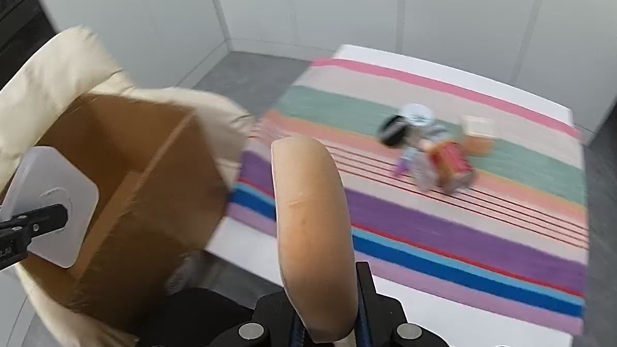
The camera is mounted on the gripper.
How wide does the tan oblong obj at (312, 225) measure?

1.8 centimetres.

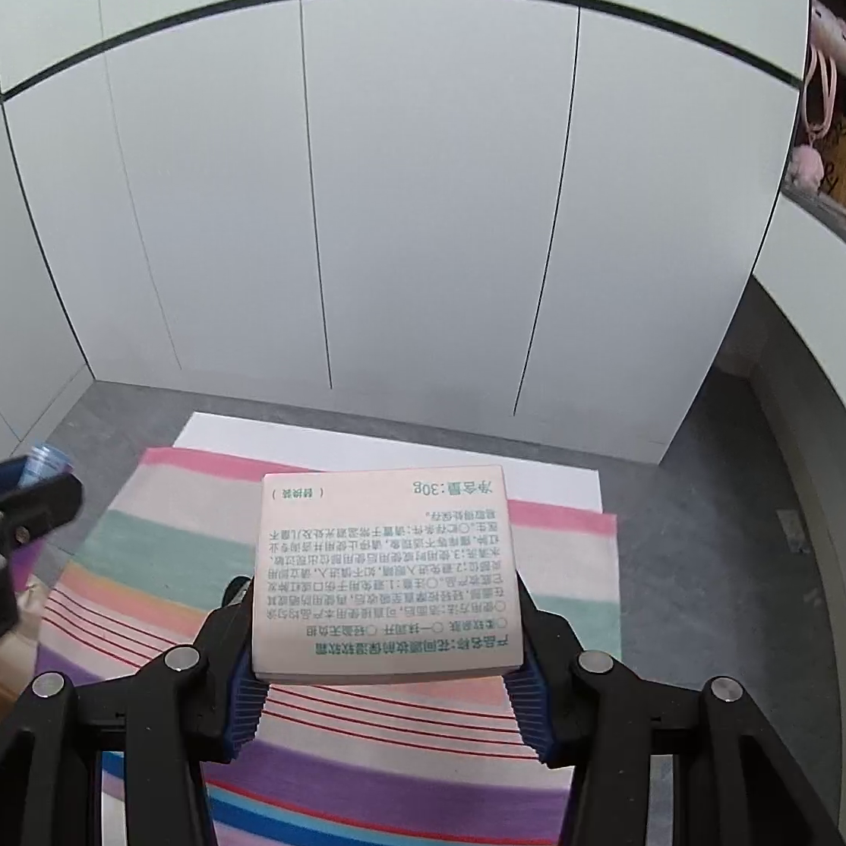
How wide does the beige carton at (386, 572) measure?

5.0 centimetres.

